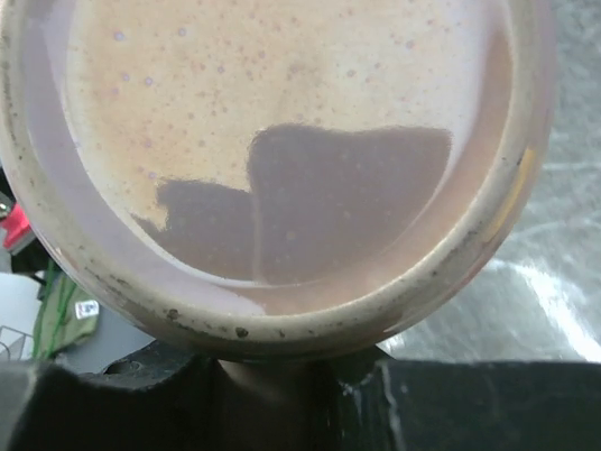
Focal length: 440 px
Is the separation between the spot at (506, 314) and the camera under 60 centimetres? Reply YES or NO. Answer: YES
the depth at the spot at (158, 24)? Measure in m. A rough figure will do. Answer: The spot at (158, 24) sits about 0.08 metres away.
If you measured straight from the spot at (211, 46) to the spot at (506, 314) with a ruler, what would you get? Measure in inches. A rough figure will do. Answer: I get 17 inches.
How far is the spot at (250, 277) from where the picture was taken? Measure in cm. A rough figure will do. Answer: I'd say 8 centimetres.
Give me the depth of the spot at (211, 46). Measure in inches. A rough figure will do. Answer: Somewhere near 3 inches.
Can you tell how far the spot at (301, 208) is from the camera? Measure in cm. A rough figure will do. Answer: Somewhere near 8 centimetres.
